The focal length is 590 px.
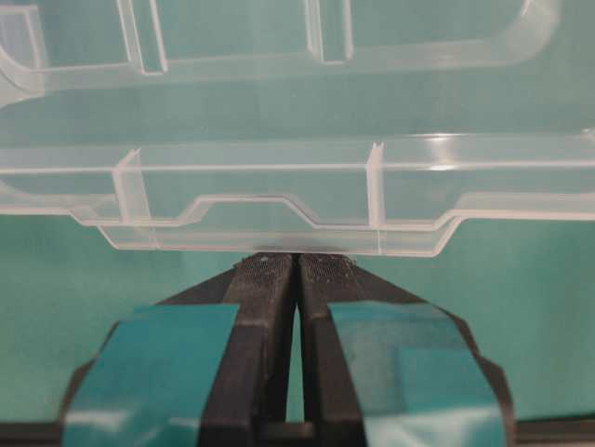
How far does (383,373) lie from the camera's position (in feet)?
0.242

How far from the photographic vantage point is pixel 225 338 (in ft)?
0.271

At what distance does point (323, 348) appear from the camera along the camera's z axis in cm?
8.1

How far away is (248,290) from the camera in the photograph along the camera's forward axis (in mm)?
103

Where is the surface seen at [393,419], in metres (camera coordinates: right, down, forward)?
(0.012, 0.022, 0.066)

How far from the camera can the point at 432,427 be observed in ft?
0.215

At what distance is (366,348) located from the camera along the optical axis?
0.080 metres

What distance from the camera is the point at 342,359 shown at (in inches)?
3.06

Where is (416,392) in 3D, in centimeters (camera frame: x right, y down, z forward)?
(1.5, 2.0, 7.0)

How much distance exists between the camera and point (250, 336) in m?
0.084

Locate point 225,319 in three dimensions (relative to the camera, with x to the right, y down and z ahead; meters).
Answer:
(-0.009, 0.015, 0.088)

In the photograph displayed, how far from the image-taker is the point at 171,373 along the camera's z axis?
0.074 metres
